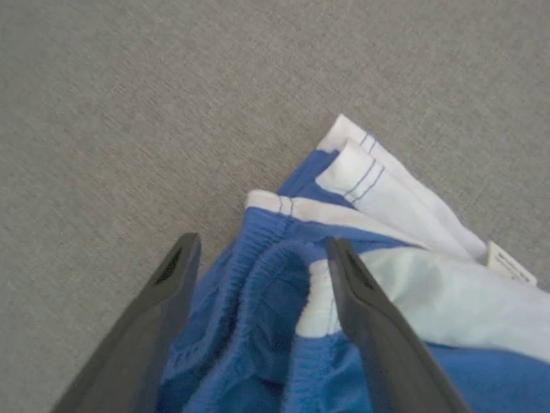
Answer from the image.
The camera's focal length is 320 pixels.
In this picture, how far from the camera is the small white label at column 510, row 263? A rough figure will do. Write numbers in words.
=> Fifteen centimetres
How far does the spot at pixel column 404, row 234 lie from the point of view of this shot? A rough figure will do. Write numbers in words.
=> Fourteen centimetres
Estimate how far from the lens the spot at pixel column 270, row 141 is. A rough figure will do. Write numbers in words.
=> Fifteen centimetres
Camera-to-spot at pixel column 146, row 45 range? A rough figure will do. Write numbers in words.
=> Fifteen centimetres
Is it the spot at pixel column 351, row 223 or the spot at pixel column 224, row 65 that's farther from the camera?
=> The spot at pixel column 224, row 65
